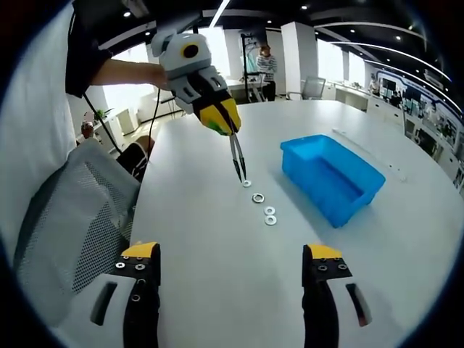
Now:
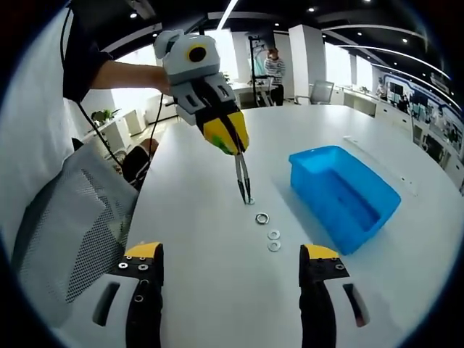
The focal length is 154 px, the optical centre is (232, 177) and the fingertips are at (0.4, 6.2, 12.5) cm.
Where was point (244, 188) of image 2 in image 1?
[240, 167]
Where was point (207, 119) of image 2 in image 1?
[203, 106]
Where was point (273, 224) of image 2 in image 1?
[268, 202]
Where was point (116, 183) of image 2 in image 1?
[118, 174]
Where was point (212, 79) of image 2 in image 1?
[205, 72]
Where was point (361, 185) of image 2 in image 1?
[348, 170]
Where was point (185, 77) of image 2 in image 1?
[181, 72]
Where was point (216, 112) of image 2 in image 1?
[210, 99]
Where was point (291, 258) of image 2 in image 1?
[286, 231]
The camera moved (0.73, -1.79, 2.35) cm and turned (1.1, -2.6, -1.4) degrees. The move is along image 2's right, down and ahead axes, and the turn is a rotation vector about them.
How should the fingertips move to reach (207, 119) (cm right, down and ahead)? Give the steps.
Same point in image 1: (203, 106)
Lens distortion: too large to triangulate
Depth ≈ 16.3 cm
Right of the camera ≈ -2.8 cm
Down from the camera ≈ -6.6 cm
From the fingertips = (right, down, depth) - fingertips = (-2.8, -6.6, 16.3) - (0.4, 6.2, 12.5) = (-3.2, -12.8, 3.8) cm
Between the fingers? no
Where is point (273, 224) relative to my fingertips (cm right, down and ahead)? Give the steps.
Same point in image 1: (268, 202)
Lens distortion: small
With the camera's turn undone = (268, 202) rotated by (-1.1, 2.6, 1.4) degrees = (275, 206)
Shift in y = 206 - 224 = -18 px
Pixels from centre = 206 - 177 = 29 px
Depth = (focal length × move down - pixels from centre × move ahead) / shift = (154 × (-1.79) - 29 × 2.35) / (-18) = (-275.66 - 68.15) / (-18) = -343.81 / (-18) = 19.1 cm
Right of the camera ≈ 5.4 cm
Down from the camera ≈ 6.2 cm
From the fingertips = (right, down, depth) - fingertips = (5.4, 6.2, 19.1) - (0.4, 6.2, 12.5) = (5.0, 0.0, 6.6) cm
Between the fingers? no
